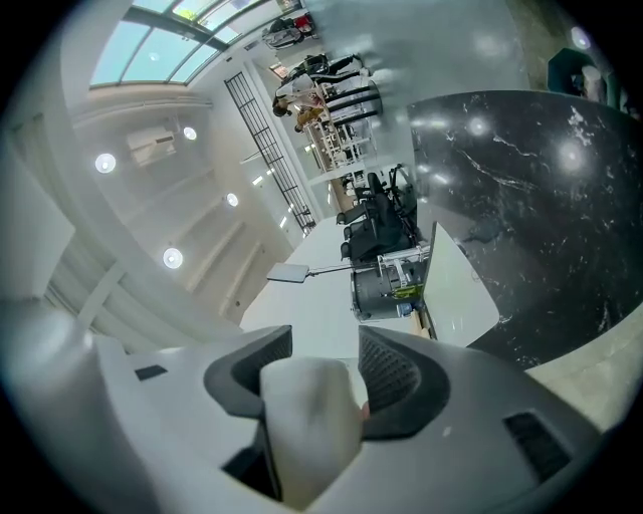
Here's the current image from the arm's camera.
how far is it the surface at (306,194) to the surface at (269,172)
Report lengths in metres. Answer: Approx. 1.697 metres
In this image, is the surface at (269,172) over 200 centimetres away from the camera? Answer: Yes
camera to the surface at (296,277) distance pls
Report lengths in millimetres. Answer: Approx. 1537 millimetres
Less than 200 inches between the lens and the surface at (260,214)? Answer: No
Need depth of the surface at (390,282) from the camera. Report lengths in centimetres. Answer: Approx. 161.7 centimetres
